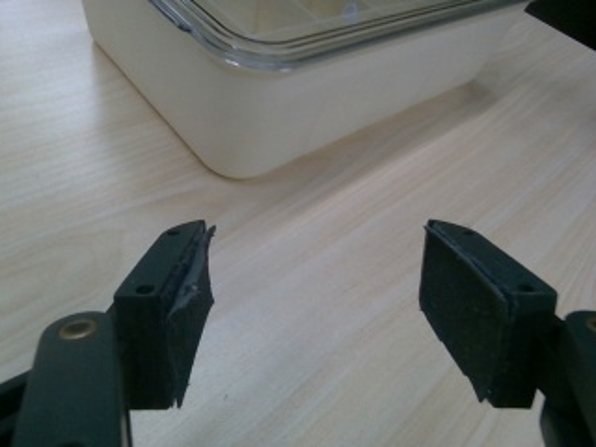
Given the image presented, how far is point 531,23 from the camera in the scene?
49.8 cm

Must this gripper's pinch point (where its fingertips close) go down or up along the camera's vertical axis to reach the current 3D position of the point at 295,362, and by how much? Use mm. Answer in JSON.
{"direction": "down", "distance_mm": 53}

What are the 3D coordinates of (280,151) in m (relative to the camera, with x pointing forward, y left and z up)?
(0.225, 0.010, 0.040)

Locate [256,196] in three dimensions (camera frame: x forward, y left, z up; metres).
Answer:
(0.228, 0.024, 0.015)

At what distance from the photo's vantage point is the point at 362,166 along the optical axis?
0.264 meters

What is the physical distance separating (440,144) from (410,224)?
89mm

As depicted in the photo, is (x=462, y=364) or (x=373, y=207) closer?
(x=462, y=364)

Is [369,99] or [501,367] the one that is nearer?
[501,367]

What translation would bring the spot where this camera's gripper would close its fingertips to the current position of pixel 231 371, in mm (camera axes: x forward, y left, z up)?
(54, 32, -55)

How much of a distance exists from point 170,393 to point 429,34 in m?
0.228

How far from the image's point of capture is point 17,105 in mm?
226

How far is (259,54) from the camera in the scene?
163mm

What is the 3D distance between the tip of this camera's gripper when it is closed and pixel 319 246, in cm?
10.4

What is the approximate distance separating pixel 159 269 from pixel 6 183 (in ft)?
0.556

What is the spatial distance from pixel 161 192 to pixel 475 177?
209mm

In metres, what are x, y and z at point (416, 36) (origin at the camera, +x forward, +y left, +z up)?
(0.218, -0.063, 0.100)

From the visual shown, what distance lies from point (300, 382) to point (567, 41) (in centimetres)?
52.4

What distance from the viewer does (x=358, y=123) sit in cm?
26.6

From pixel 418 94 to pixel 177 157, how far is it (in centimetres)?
17.9

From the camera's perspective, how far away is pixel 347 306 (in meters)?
0.200

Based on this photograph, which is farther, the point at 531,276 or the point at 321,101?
the point at 321,101

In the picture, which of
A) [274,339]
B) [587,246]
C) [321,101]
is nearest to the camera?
[274,339]

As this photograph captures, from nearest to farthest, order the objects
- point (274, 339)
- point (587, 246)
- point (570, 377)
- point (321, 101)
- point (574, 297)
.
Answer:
point (570, 377) < point (274, 339) < point (321, 101) < point (574, 297) < point (587, 246)

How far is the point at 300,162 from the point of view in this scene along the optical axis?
252mm

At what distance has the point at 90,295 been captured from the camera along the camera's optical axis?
0.172 meters

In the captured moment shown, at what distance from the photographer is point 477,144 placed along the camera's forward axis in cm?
31.1

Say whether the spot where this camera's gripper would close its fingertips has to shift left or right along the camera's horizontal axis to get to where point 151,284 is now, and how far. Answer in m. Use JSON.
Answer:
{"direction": "left", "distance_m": 0.030}
